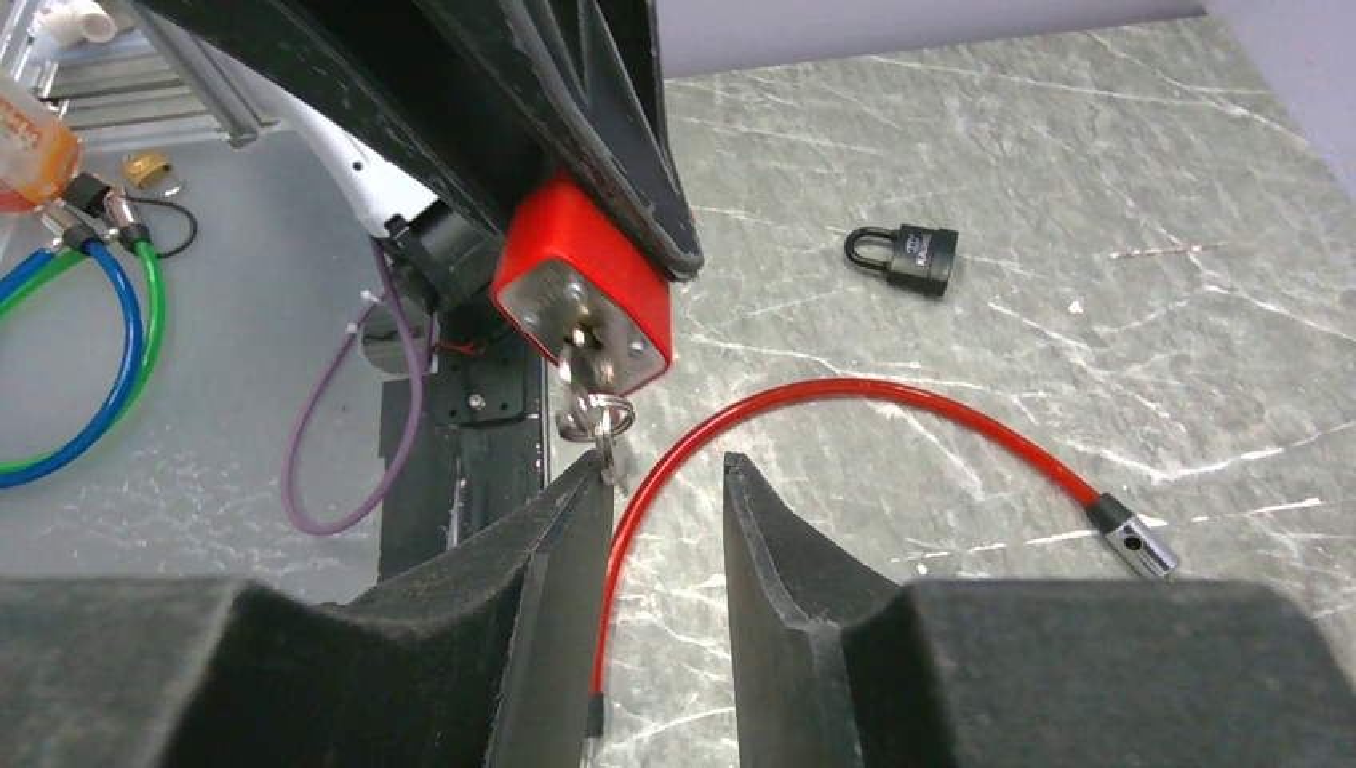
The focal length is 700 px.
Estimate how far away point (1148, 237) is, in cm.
59.1
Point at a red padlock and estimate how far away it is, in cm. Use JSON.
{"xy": [576, 280], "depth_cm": 11.5}
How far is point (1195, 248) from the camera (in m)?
0.583
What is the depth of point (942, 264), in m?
0.556
